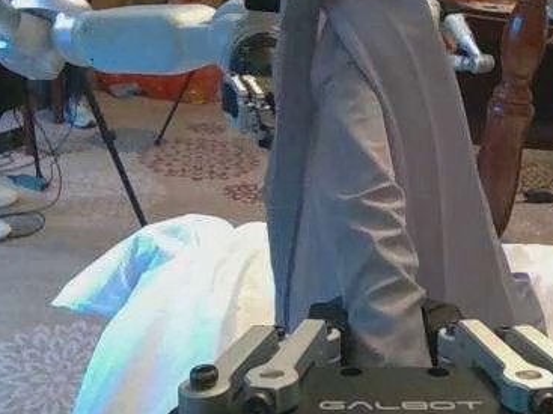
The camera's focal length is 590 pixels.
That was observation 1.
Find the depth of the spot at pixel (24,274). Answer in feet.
6.3 feet
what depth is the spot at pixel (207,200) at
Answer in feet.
8.3 feet
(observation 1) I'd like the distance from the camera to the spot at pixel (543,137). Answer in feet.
12.0 feet
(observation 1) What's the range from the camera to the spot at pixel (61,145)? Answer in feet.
9.6 feet
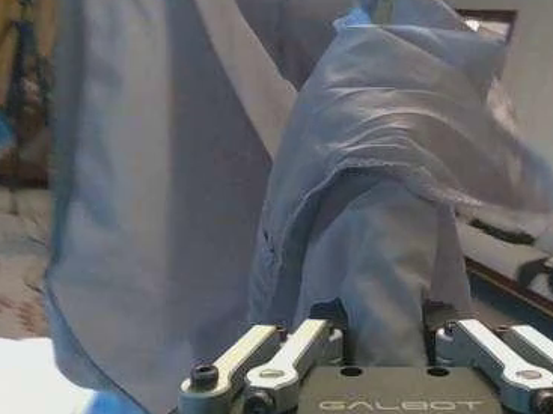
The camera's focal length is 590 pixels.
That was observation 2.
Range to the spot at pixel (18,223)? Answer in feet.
10.6 feet
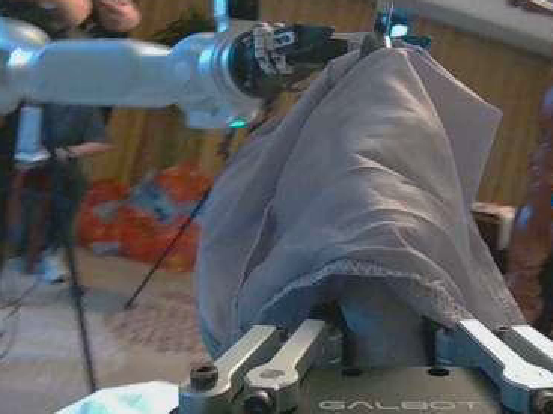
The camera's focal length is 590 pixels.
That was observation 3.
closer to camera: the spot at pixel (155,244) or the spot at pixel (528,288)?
the spot at pixel (528,288)
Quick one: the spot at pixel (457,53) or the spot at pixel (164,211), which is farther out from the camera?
the spot at pixel (457,53)
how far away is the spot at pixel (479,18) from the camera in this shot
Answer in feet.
14.9 feet
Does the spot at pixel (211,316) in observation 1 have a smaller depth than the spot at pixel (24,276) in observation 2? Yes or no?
yes
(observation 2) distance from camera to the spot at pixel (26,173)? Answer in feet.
12.7 feet
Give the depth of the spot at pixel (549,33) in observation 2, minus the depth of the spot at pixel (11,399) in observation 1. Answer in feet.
8.9 feet
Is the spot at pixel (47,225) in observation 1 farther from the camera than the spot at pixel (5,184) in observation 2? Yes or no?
no
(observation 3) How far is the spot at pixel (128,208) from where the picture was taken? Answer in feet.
12.9 feet
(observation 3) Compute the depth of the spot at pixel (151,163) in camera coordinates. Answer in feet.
16.2 feet
